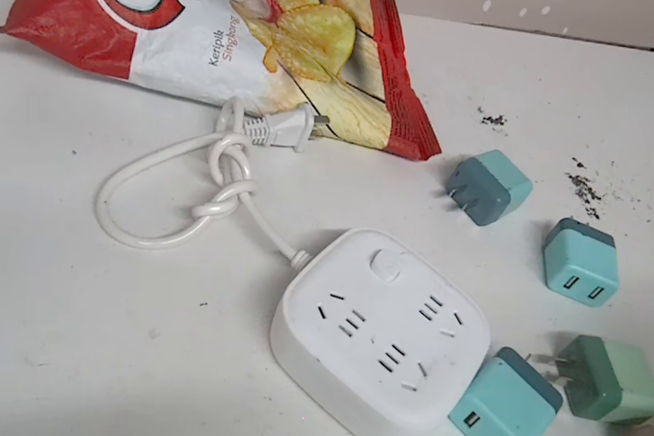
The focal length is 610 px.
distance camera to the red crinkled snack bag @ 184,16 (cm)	37.3
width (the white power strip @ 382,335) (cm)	9.6
